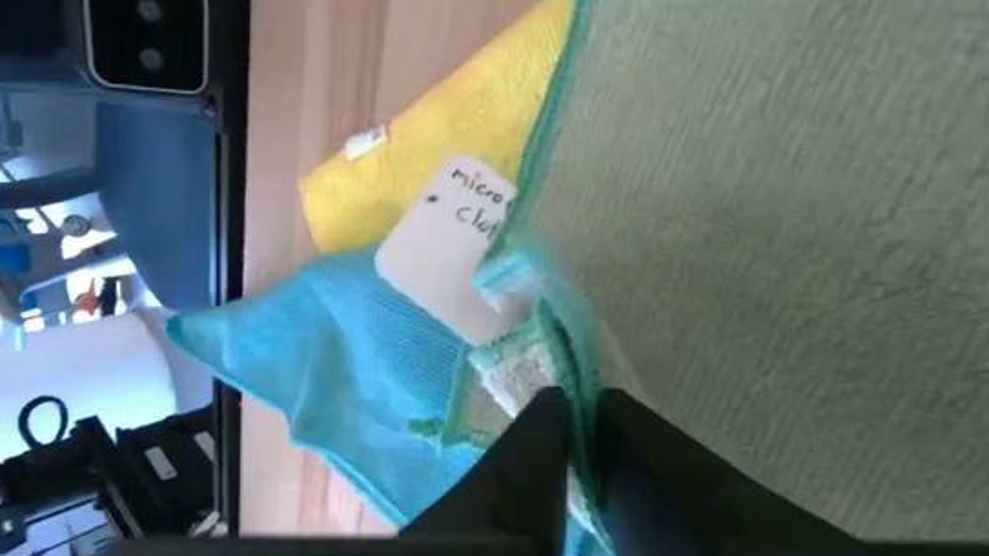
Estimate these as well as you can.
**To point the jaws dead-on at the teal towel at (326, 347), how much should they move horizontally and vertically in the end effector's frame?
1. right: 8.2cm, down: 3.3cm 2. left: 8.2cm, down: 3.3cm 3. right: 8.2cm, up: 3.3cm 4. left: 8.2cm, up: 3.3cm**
2

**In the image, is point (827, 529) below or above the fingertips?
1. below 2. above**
1

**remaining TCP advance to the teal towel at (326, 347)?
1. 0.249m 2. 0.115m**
2

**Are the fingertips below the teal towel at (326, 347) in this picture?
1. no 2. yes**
2

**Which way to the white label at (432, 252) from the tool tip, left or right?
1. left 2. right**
1

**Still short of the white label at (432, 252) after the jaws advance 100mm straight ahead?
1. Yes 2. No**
2

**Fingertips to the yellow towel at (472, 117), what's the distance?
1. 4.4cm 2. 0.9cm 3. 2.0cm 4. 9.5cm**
4

